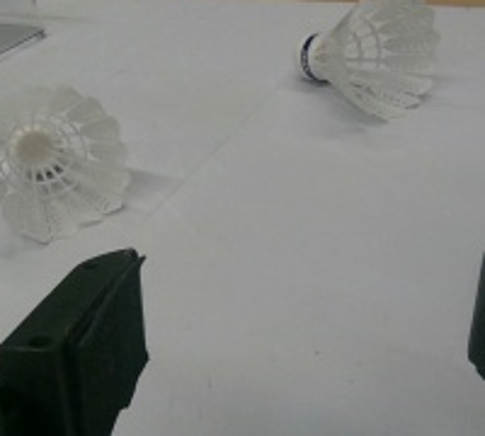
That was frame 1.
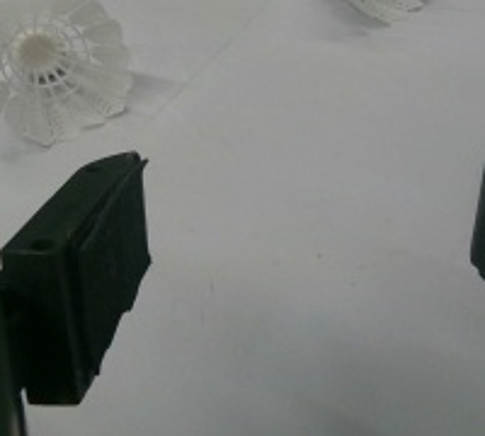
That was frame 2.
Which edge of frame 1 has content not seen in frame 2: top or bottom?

top

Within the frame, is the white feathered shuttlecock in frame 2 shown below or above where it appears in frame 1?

above

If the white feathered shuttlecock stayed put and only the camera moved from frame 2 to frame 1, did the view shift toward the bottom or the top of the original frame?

the top

